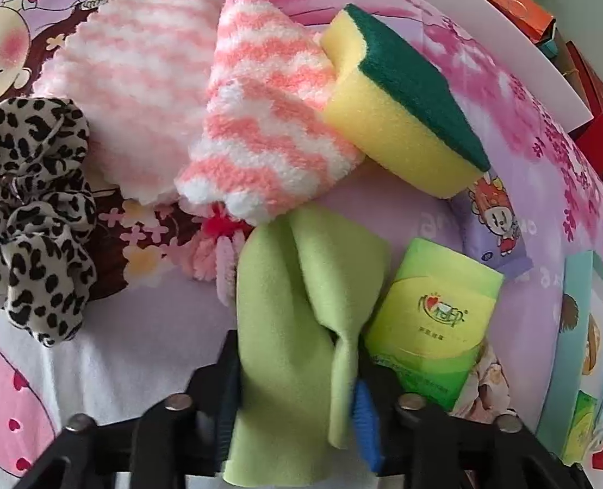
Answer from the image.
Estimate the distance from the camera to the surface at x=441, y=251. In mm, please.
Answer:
Depth: 138 mm.
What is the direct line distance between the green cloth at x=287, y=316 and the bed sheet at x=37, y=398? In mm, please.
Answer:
About 105 mm, straight-line.
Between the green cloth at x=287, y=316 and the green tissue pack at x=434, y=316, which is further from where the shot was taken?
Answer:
I think the green tissue pack.
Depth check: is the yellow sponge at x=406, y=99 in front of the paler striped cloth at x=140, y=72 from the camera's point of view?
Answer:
Yes.
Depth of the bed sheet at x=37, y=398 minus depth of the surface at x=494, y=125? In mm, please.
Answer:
About -134 mm.
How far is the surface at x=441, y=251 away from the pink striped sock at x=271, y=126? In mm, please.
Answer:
Estimated: 90 mm.
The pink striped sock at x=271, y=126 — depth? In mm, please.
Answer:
It's roughly 99 mm from the lens.
